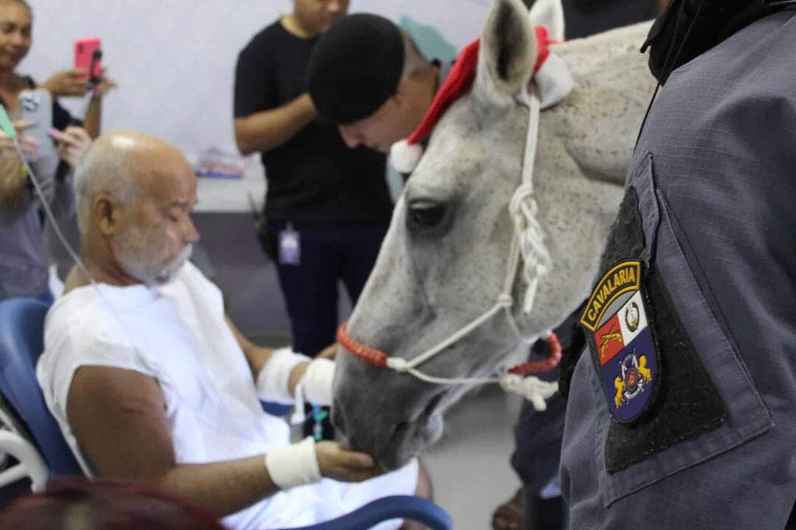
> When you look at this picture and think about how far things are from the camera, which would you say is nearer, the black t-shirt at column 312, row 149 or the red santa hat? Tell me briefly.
Going with the red santa hat.
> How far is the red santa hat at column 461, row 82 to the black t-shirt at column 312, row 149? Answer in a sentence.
I'd say 3.8 feet.
